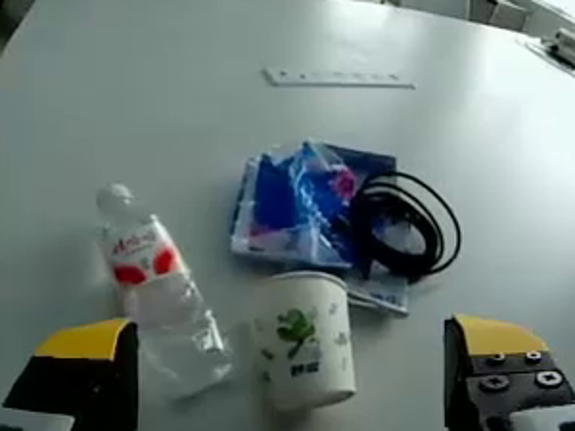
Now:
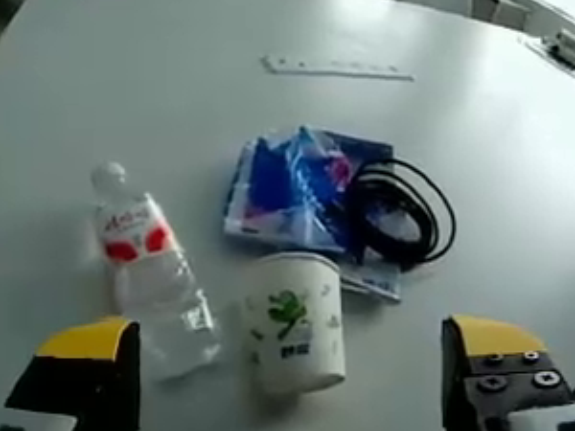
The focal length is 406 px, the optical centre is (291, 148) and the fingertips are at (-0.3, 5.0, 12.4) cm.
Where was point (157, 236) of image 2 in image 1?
[164, 258]
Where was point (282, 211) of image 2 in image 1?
[288, 229]
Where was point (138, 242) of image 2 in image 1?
[146, 265]
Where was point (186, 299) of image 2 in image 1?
[196, 320]
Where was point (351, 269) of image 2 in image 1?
[358, 284]
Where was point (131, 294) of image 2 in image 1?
[140, 315]
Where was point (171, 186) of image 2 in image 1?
[176, 205]
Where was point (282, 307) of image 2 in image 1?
[291, 326]
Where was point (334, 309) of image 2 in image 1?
[342, 326]
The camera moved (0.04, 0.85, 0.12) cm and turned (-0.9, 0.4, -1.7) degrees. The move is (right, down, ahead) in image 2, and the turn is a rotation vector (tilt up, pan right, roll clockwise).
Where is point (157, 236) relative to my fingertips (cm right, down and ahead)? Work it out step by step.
Match in image 1: (164, 258)
Lens distortion: too large to triangulate
Depth by eye ≈ 24.8 cm
Right of the camera ≈ -8.7 cm
Down from the camera ≈ 5.7 cm
From the fingertips = (right, down, depth) - fingertips = (-8.7, 5.7, 24.8) - (-0.3, 5.0, 12.4) = (-8.4, 0.7, 12.4) cm
Is that point where the fingertips would close? no
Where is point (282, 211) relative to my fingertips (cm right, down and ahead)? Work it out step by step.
Match in image 1: (288, 229)
Lens distortion: small
Corrected for the turn = (288, 229) rotated by (0.9, -0.4, 1.7) degrees = (283, 222)
Parallax in y = 222 - 211 = 11 px
Pixels from centre = 222 - 148 = 74 px
Depth = (focal length * move down - pixels from centre * move ahead) / parallax = (406 * 0.85 - 74 * 0.12) / 11 = (345.1 - 8.88) / 11 = 336.22 / 11 = 30.6 cm
Right of the camera = (x - centre x) * depth / focal length = (282 - 291) * 30.6 / 406 = -0.7 cm
Down from the camera = (y - centre y) * depth / focal length = (211 - 148) * 30.6 / 406 = 4.7 cm
From the fingertips = (right, down, depth) - fingertips = (-0.7, 4.7, 30.6) - (-0.3, 5.0, 12.4) = (-0.4, -0.3, 18.2) cm
Is that point where the fingertips would close? no
